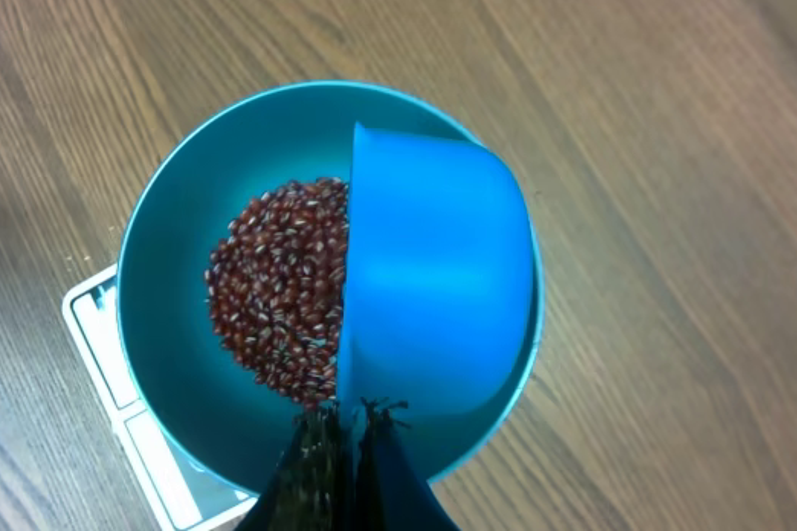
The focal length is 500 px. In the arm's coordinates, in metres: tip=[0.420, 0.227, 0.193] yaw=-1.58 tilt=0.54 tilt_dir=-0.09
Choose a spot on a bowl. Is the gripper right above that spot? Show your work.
Bowl: pixel (275, 141)
Where the gripper would land: (346, 351)
Offset right in the picture ~ -0.034 m
Offset up in the picture ~ 0.101 m
Picture right, in the arm's axes = (cos(yaw), sin(yaw)) = (cos(-1.58), sin(-1.58)) = (-0.009, -1.000)
Picture up, in the arm's axes = (-sin(yaw), cos(yaw)) = (1.000, -0.009)
Move = offset right * picture right + offset up * picture up = -0.034 * (-0.009, -1.000) + 0.101 * (1.000, -0.009) = (0.101, 0.033) m
Goal = tip + move = (0.420, 0.227) + (0.101, 0.033) = (0.521, 0.260) m
Distance to move = sqrt(0.101**2 + 0.033**2) = 0.106 m
Lined up (within 0.02 m)? 0.106 >= 0.02, so no
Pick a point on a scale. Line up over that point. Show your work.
Scale: pixel (197, 502)
Where the gripper would land: (346, 351)
Offset right in the picture ~ -0.079 m
Offset up in the picture ~ -0.080 m
Picture right, in the arm's axes = (cos(yaw), sin(yaw)) = (cos(-1.58), sin(-1.58)) = (-0.009, -1.000)
Picture up, in the arm's axes = (-sin(yaw), cos(yaw)) = (1.000, -0.009)
Move = offset right * picture right + offset up * picture up = -0.079 * (-0.009, -1.000) + (-0.080) * (1.000, -0.009) = (-0.079, 0.080) m
Goal = tip + move = (0.420, 0.227) + (-0.079, 0.080) = (0.341, 0.307) m
Distance to move = sqrt((-0.079)**2 + 0.080**2) = 0.112 m
Lined up before the move (within 0.02 m)? 0.112 >= 0.02, so no
